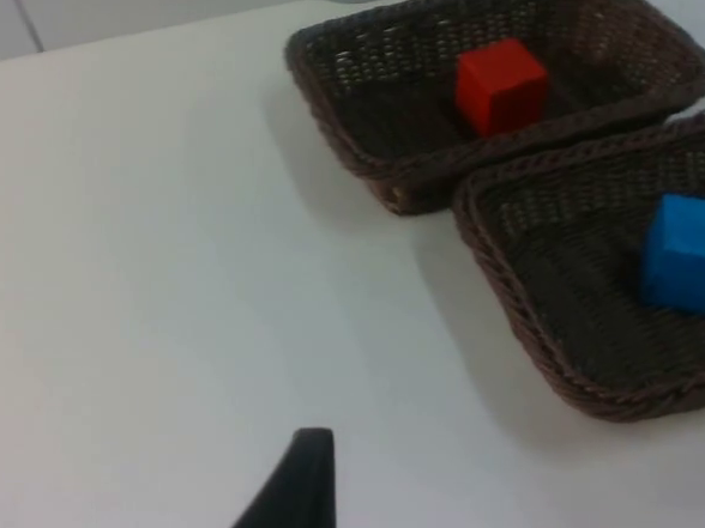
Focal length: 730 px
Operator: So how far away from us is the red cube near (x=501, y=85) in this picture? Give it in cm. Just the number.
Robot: 53.5
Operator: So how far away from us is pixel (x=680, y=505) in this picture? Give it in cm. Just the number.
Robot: 39.8
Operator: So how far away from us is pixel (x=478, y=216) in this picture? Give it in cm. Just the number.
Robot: 45.6
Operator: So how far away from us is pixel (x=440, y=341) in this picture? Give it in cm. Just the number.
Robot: 47.4
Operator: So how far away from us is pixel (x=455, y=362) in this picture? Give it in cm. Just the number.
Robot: 46.3
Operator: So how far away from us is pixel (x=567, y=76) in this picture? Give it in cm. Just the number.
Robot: 62.7
